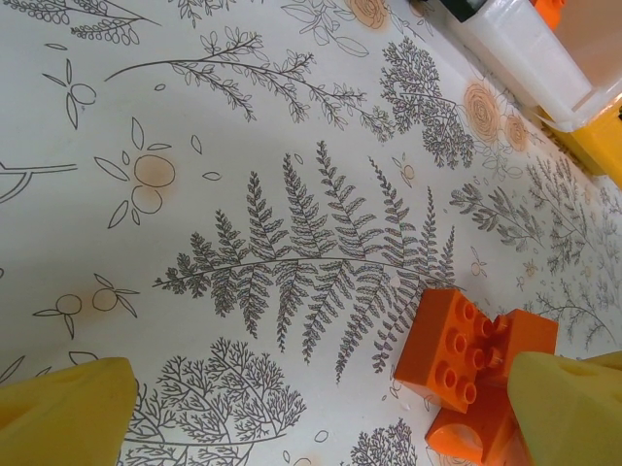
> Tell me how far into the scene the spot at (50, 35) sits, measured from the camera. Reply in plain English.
The distance between the lens and the spot at (50, 35) is 0.112 meters.
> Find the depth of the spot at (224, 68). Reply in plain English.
The spot at (224, 68) sits 0.144 meters from the camera.
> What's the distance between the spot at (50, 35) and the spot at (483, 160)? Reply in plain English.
As the crow flies, the spot at (50, 35) to the spot at (483, 160) is 0.226 meters.
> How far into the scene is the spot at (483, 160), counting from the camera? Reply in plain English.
The distance between the lens and the spot at (483, 160) is 0.240 meters.
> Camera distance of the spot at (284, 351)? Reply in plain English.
Along the camera's viewing axis, the spot at (284, 351) is 0.144 meters out.
